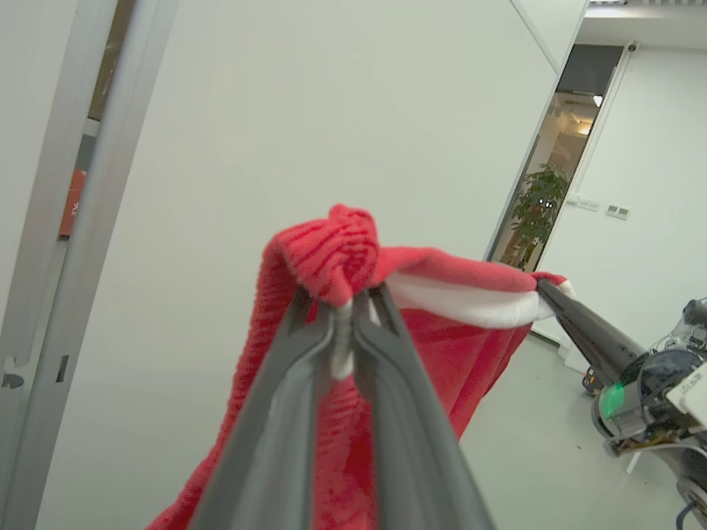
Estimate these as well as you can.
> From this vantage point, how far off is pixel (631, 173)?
about 3211 millimeters
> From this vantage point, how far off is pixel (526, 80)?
about 1026 millimeters
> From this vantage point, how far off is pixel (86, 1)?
about 363 millimeters
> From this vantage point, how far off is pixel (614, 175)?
about 3279 millimeters
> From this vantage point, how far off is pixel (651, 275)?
about 3112 millimeters
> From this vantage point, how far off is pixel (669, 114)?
about 3085 millimeters
